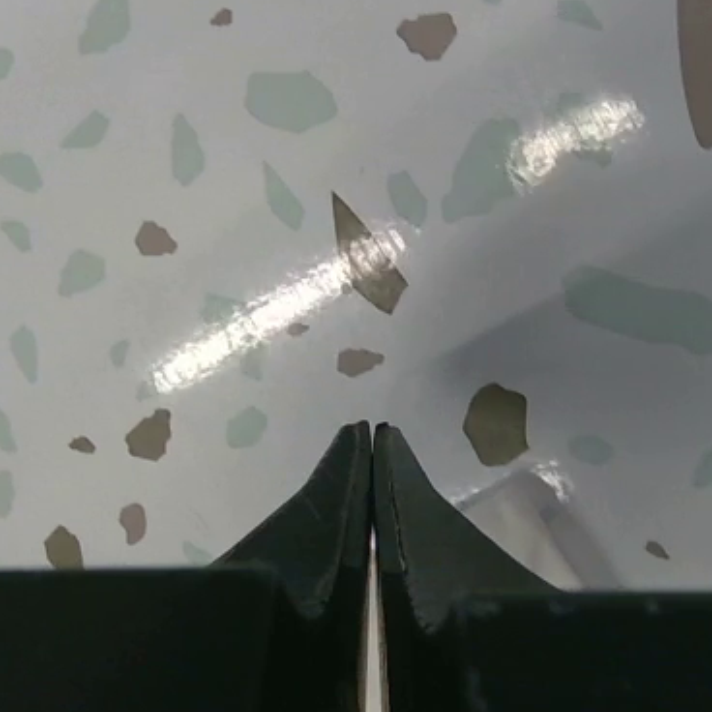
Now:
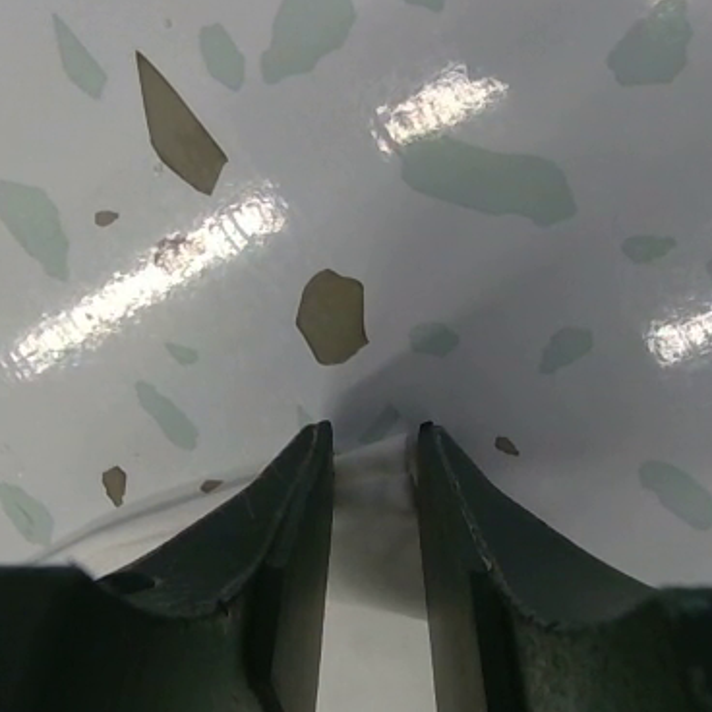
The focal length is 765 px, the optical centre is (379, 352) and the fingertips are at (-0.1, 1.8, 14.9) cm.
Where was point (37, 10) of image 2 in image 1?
[250, 157]
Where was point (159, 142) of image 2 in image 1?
[348, 267]
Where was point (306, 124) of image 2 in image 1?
[480, 258]
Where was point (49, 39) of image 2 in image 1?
[258, 181]
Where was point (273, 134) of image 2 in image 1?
[450, 265]
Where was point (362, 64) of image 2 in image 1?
[533, 209]
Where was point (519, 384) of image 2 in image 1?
[671, 495]
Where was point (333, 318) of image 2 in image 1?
[497, 425]
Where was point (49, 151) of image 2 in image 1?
[252, 272]
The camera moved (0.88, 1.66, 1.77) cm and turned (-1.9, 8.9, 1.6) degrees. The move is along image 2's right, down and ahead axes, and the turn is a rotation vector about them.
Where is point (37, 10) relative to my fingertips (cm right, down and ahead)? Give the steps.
Same point in image 1: (250, 157)
Lens distortion: small
Without the rotation = (250, 157) rotated by (1.9, -8.9, -1.6) degrees = (115, 127)
Shift in y = 127 - 10 = 117 px
Pixels from centre = 127 - 352 = -225 px
Depth = (focal length * move down - pixels from centre * move ahead) / shift = (765 * 1.66 - (-225) * 1.77) / 117 = (1269.9 - (-398.25)) / 117 = 1668.15 / 117 = 14.3 cm
Right of the camera ~ -6.5 cm
Down from the camera ~ -6.5 cm
Offset = (right, down, depth) - fingertips = (-6.5, -6.5, 14.3) - (-0.1, 1.8, 14.9) = (-6.4, -8.3, -0.6) cm
Between the fingers? no
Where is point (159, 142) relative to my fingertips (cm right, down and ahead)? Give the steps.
Same point in image 1: (348, 267)
Lens distortion: small
Without the rotation = (348, 267) rotated by (1.9, -8.9, -1.6) degrees = (224, 242)
Shift in y = 242 - 142 = 100 px
Pixels from centre = 242 - 352 = -110 px
Depth = (focal length * move down - pixels from centre * move ahead) / shift = (765 * 1.66 - (-110) * 1.77) / 100 = (1269.9 - (-194.7)) / 100 = 1464.6 / 100 = 14.6 cm
Right of the camera = (x - centre x) * depth / focal length = (159 - 379) * 14.6 / 765 = -4.2 cm
Down from the camera = (y - centre y) * depth / focal length = (142 - 352) * 14.6 / 765 = -4.0 cm
Offset = (right, down, depth) - fingertips = (-4.2, -4.0, 14.6) - (-0.1, 1.8, 14.9) = (-4.1, -5.8, -0.3) cm
Between the fingers? no
